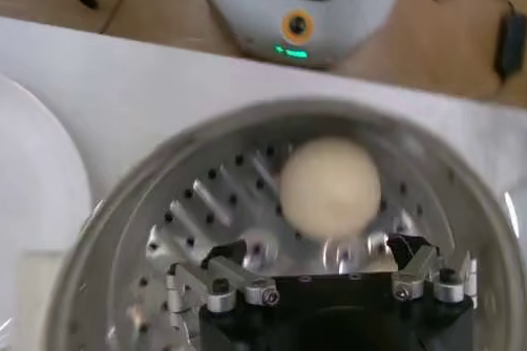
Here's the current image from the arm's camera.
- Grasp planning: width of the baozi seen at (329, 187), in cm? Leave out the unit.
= 7.4
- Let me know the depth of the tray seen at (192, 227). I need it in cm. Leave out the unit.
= 26.3
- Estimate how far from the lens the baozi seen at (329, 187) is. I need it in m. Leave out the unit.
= 0.234
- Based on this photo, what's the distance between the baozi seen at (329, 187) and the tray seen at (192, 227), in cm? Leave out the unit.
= 11.0
